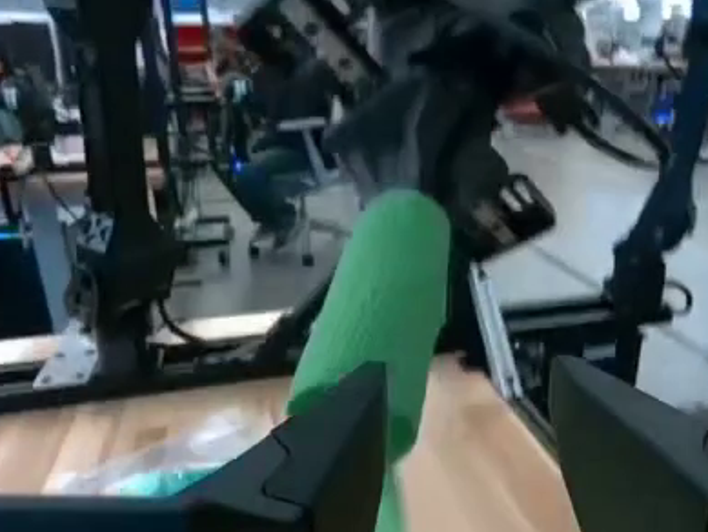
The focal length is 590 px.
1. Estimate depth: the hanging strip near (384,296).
The camera is 171 millimetres from the hanging strip near (384,296).
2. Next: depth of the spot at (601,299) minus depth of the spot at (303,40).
494 millimetres more distance.
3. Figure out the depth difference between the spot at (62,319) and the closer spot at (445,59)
by 1862 millimetres
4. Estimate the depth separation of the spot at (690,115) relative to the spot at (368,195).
The spot at (690,115) is 383 millimetres farther back.
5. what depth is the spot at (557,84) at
That's 265 millimetres.
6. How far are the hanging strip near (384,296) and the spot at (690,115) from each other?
About 625 millimetres, straight-line.
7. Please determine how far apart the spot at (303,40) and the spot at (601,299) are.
approx 617 millimetres
